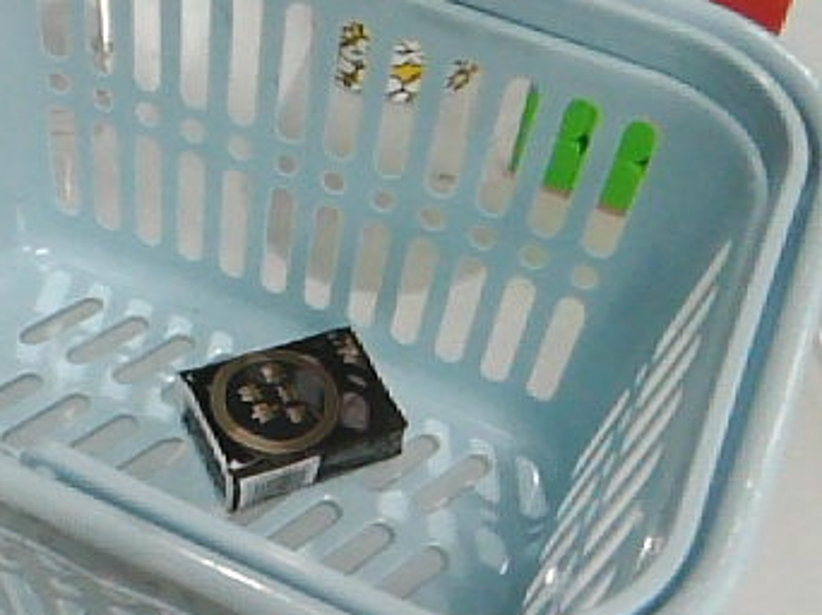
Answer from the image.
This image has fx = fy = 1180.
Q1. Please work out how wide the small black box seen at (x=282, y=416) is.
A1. 73 mm

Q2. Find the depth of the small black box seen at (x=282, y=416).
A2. 437 mm

